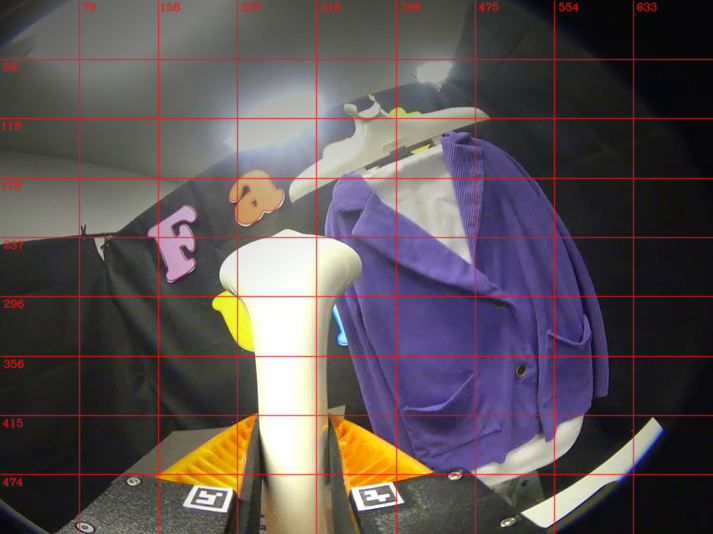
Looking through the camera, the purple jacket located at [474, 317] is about 0.368 meters away.
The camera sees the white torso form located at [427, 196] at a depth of 0.393 meters.
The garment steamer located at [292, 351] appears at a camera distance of 0.121 meters.
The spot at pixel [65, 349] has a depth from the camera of 0.587 meters.
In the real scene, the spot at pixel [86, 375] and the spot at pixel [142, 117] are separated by 2.093 meters, point to point.
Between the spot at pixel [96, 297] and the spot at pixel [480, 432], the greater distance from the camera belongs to the spot at pixel [96, 297].
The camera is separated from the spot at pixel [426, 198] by 0.393 meters.
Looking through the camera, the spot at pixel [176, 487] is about 0.044 meters away.
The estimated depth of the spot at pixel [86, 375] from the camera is 0.626 meters.
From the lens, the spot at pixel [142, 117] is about 1.428 meters away.
